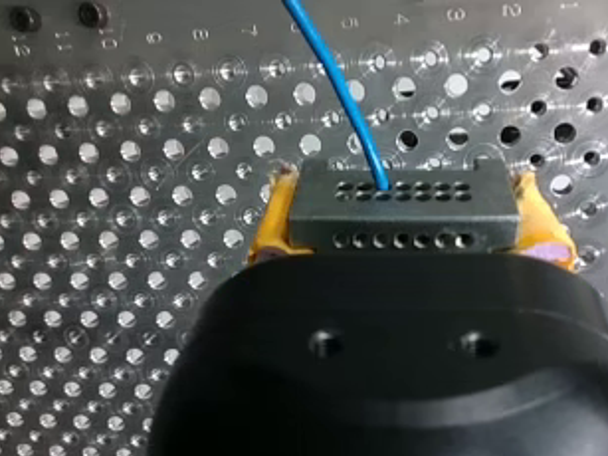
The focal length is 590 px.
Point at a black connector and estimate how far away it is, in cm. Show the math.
Location: (406, 203)
Edges: (292, 205), (515, 205)
Apparent size = 515 − 292 = 223 px
Physical size ≈ 4.7 cm
Depth = focal length × physical size / apparent size = 590 × 4.7 / 223 = 12.4 cm
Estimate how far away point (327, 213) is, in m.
0.12
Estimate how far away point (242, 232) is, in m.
0.26
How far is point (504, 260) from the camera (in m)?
0.09
